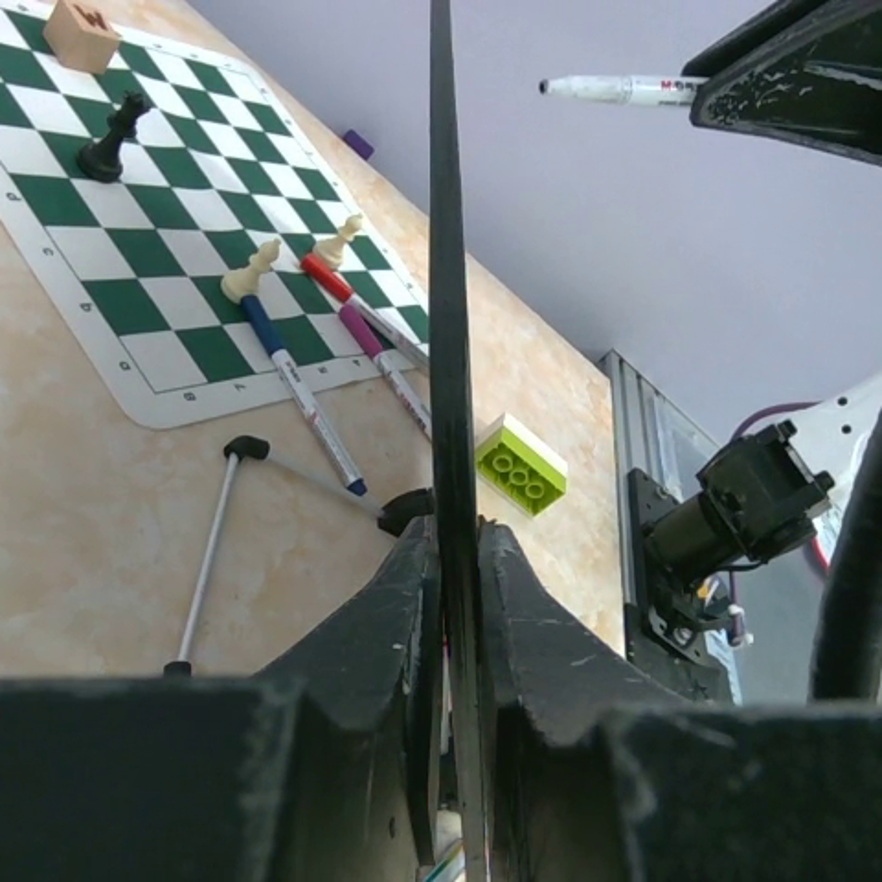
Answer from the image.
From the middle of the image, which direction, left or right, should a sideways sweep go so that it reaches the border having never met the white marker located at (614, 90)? left
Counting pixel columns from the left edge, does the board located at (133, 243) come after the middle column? no
